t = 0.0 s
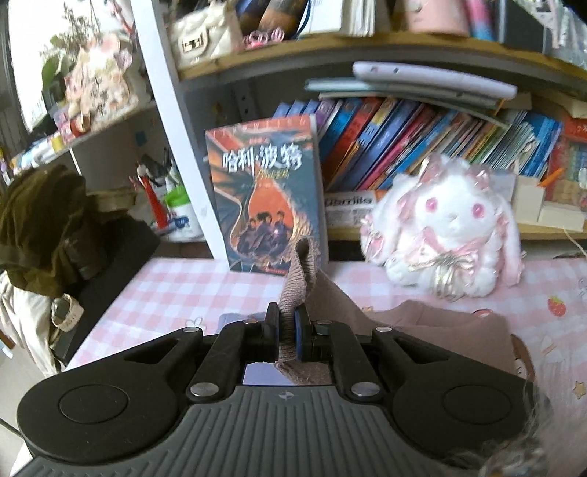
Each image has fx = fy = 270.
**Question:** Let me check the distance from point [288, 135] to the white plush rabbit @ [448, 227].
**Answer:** ~222 mm.

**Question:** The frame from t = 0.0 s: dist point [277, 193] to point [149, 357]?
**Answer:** ~306 mm.

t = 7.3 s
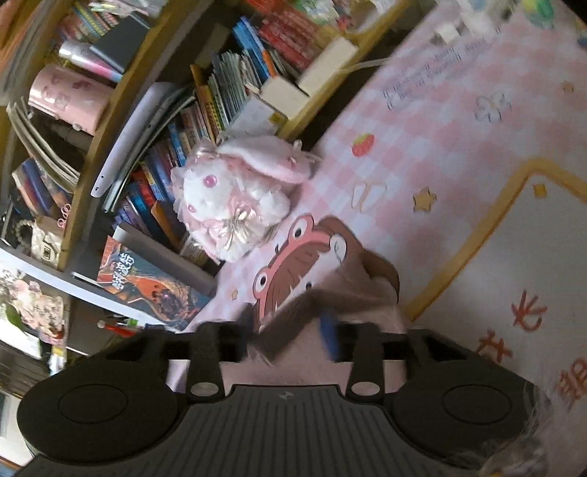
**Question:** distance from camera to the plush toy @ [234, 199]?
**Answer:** ~375 mm.

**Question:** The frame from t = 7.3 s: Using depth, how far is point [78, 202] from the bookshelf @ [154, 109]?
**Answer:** ~223 mm.

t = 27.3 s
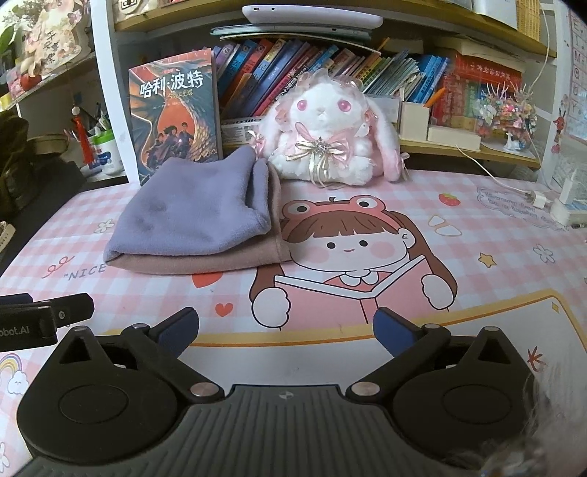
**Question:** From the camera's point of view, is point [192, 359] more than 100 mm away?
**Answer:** Yes.

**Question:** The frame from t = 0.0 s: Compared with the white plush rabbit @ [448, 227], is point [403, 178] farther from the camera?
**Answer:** Yes.

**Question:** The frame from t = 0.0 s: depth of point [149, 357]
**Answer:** ~71 mm.

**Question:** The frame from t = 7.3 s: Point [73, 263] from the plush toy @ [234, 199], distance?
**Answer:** ~462 mm.

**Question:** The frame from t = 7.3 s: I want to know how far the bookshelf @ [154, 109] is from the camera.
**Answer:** ~345 mm.

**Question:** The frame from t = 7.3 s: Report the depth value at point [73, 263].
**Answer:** ~507 mm.

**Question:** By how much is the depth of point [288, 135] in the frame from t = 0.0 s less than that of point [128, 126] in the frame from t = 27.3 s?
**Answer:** 95 mm.

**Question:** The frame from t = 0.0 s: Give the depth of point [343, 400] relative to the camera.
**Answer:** ~52 mm.

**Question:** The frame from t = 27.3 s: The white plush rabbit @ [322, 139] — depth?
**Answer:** ~360 mm.

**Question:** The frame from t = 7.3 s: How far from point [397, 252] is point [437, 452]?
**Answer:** ~209 mm.

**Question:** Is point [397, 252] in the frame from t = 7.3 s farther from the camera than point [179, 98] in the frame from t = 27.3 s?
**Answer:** No.

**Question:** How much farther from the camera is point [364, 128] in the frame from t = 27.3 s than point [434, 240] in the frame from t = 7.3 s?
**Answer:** 146 mm.

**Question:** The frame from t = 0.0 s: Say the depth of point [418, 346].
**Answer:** ~73 mm.

